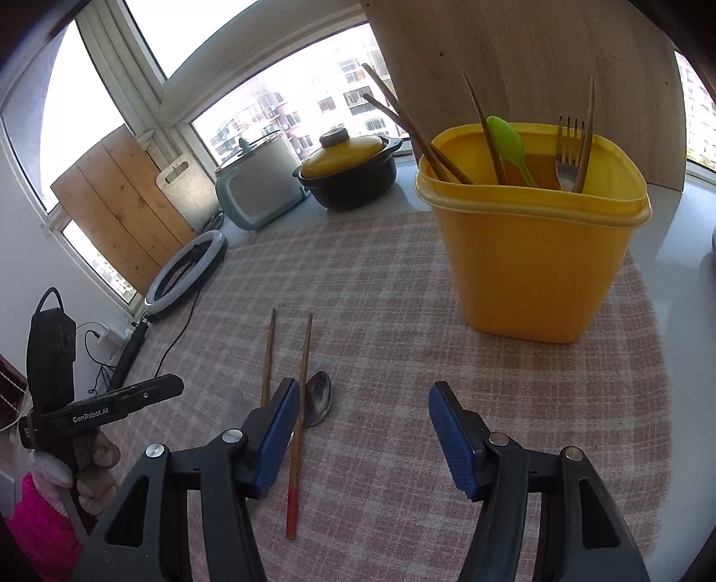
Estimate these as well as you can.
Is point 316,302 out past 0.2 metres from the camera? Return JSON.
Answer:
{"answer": true}
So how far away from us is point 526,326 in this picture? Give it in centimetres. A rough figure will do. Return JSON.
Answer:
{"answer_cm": 18}
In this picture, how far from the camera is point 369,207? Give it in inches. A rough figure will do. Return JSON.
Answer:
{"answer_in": 16}
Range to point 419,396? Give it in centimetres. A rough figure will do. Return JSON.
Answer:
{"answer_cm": 21}
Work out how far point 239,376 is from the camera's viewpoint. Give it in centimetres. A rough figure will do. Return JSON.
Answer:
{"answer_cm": 29}
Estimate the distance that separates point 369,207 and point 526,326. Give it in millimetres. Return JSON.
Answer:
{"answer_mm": 313}
